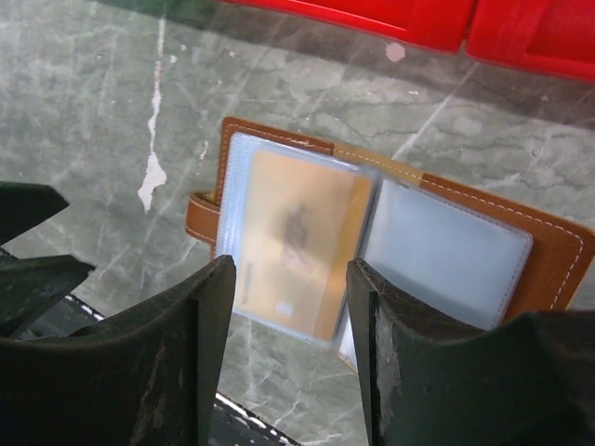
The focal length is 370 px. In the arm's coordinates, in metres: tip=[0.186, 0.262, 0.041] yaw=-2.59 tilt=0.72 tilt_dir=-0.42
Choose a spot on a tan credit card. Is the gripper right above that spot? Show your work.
Tan credit card: pixel (307, 208)
Spot straight below the gripper: (315, 247)
Error right in the picture ≈ -0.003 m
Error up in the picture ≈ 0.017 m
Picture right, in the arm's axes = (cos(yaw), sin(yaw)) = (cos(-2.59), sin(-2.59)) = (-0.852, -0.524)
Picture up, in the arm's axes = (-sin(yaw), cos(yaw)) = (0.524, -0.852)
Move = error right × picture right + error up × picture up = -0.003 × (-0.852, -0.524) + 0.017 × (0.524, -0.852) = (0.011, -0.013) m
New position = tip + move = (0.186, 0.262) + (0.011, -0.013) = (0.197, 0.249) m
Distance to move = √(0.011² + (-0.013)²) = 0.017 m
Lined up (within 0.02 m)? 0.017 < 0.02, so yes
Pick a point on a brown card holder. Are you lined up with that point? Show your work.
Brown card holder: pixel (562, 251)
Spot straight below the gripper: (315, 247)
Error right in the picture ≈ 0.091 m
Error up in the picture ≈ 0.018 m
Picture right, in the arm's axes = (cos(yaw), sin(yaw)) = (cos(-2.59), sin(-2.59)) = (-0.852, -0.524)
Picture up, in the arm's axes = (-sin(yaw), cos(yaw)) = (0.524, -0.852)
Move = error right × picture right + error up × picture up = 0.091 × (-0.852, -0.524) + 0.018 × (0.524, -0.852) = (-0.068, -0.063) m
New position = tip + move = (0.186, 0.262) + (-0.068, -0.063) = (0.118, 0.199) m
Distance to move = √((-0.068)² + (-0.063)²) = 0.093 m
Lined up (within 0.02 m)? 0.093 ≥ 0.02, so no
